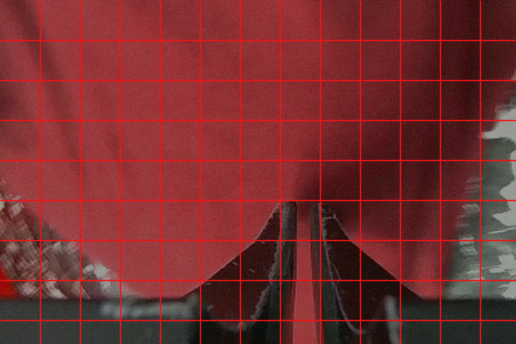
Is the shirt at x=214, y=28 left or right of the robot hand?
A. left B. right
A
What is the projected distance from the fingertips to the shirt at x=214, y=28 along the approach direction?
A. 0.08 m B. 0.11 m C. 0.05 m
C
